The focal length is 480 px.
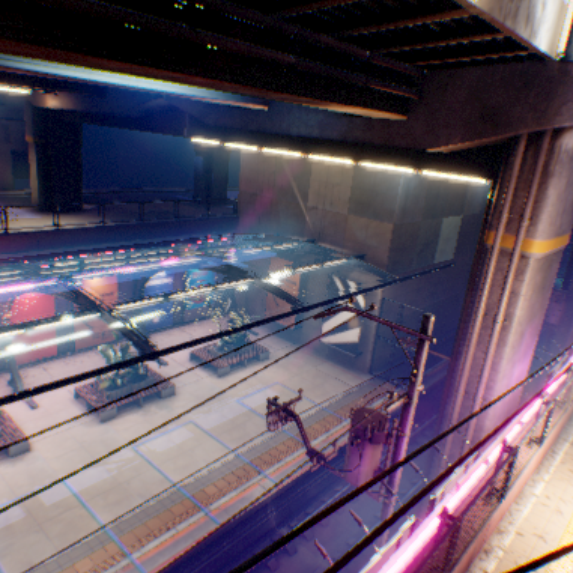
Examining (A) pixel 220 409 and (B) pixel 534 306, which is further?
(A) pixel 220 409

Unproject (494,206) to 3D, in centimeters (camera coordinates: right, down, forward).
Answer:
(560, -214, 1309)

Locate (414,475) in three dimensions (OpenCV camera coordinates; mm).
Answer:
(5901, 8789, 22167)

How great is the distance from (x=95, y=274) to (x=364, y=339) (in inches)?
619

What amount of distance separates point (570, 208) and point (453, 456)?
26.9 feet

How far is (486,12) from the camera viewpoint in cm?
823

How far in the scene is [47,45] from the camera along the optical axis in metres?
6.51

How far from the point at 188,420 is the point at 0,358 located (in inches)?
412

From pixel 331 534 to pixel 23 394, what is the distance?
12645 millimetres

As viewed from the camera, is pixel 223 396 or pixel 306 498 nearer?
pixel 306 498

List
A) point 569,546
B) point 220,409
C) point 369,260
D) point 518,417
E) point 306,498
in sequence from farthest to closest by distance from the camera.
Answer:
point 369,260 → point 220,409 → point 306,498 → point 518,417 → point 569,546

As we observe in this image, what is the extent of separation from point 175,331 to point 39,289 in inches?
512

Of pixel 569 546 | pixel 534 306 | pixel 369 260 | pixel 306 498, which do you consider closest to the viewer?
pixel 569 546

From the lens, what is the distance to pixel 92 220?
3243cm

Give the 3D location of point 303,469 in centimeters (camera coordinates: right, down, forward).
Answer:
(68, 765, 1989)

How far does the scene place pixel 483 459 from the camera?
11.3 metres

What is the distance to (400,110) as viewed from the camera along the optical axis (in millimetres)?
13486

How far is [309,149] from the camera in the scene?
17994 millimetres

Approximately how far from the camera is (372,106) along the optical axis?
40.7 ft

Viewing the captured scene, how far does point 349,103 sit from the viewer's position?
1170 centimetres

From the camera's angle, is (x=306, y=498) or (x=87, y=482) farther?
(x=306, y=498)

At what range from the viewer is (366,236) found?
27.2 metres

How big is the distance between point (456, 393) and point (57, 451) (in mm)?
15548
